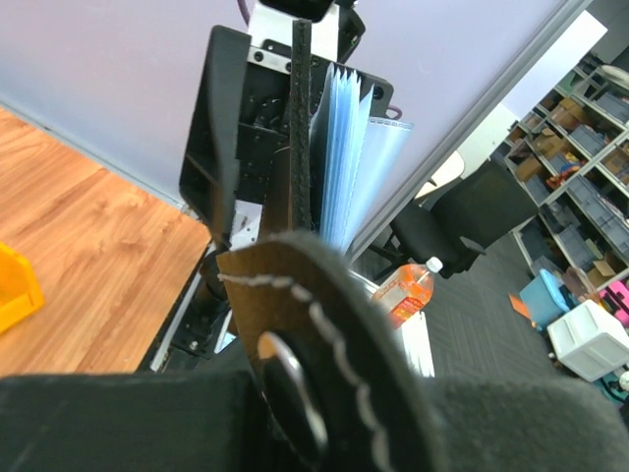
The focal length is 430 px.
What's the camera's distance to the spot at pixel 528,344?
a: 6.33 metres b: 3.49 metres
b
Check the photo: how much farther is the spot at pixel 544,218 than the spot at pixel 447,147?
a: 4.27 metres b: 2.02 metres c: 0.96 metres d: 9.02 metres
a
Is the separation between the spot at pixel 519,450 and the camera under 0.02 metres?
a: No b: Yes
a
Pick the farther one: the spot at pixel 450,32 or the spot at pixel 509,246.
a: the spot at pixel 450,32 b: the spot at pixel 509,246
b
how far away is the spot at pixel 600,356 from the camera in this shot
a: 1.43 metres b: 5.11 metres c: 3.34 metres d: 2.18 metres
c
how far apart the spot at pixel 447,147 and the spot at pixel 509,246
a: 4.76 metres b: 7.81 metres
a
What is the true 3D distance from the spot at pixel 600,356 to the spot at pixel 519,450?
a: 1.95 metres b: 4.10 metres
b
